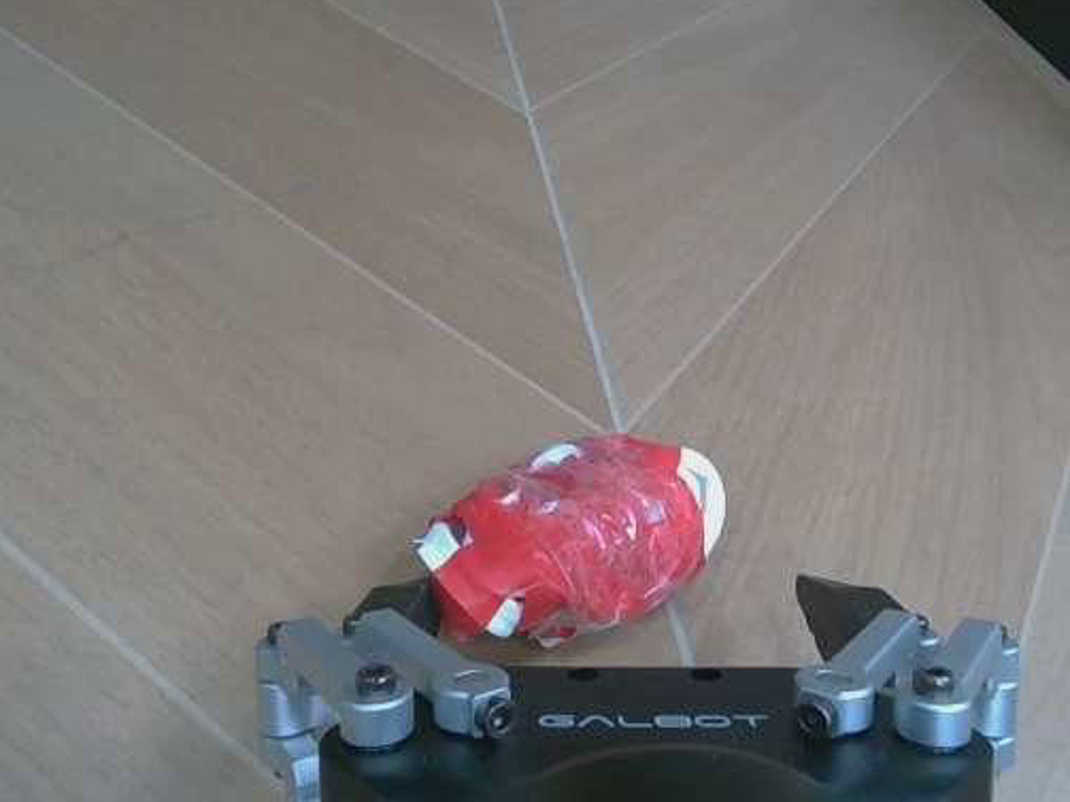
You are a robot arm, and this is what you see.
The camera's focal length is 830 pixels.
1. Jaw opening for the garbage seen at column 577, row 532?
0.047 m
